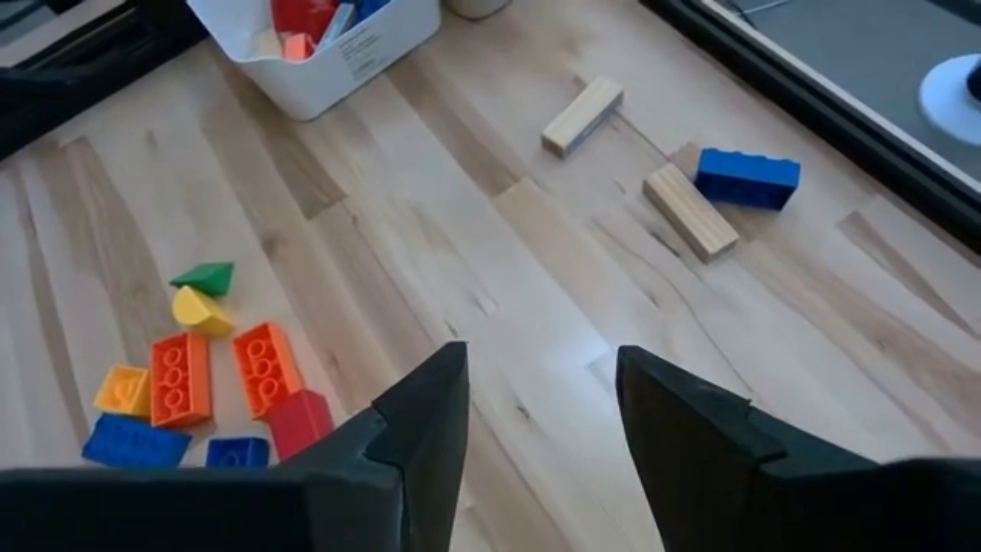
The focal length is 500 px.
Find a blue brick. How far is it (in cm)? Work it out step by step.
Position in the image: (127, 443)
Edge pixels: (92, 435), (182, 457)
Size in pixels = sqrt((182 - 92)^2 + (457 - 435)^2) = 93 px
Real size ≈ 6.5 cm
Depth = focal length * real size / size in pixels = 500 * 6.5 / 93 = 34.9 cm
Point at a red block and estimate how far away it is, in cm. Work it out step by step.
Position in the image: (298, 419)
Edge pixels: (271, 436), (327, 405)
Size in pixels = sqrt((327 - 271)^2 + (436 - 405)^2) = 64 px
Real size ≈ 4.0 cm
Depth = focal length * real size / size in pixels = 500 * 4.0 / 64 = 31.2 cm
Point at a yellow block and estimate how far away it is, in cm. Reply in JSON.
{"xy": [200, 313], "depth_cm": 36.4}
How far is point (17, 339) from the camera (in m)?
0.42
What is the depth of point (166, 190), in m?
0.46
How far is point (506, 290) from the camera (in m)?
0.36
